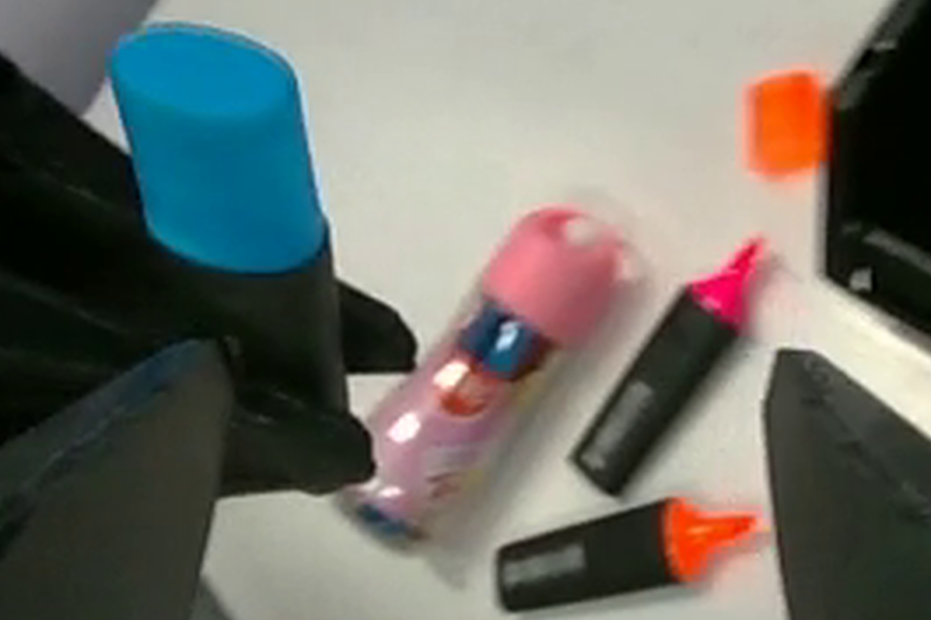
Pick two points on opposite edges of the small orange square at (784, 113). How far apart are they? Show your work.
Actual size ≈ 3.8 cm
Edges: (784, 71), (784, 180)
Size in the image = 180 − 71 = 109 px
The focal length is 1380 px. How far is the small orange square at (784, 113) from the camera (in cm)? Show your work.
Distance = focal length × actual size / size in the image = 1380 × 3.8 / 109 = 48.1 cm
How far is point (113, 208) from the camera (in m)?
0.23
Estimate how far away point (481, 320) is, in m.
0.48
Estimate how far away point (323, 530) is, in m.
0.54
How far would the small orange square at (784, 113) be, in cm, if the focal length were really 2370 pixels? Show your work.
Distance = focal length × actual size / size in the image = 2370 × 3.8 / 109 = 82.6 cm
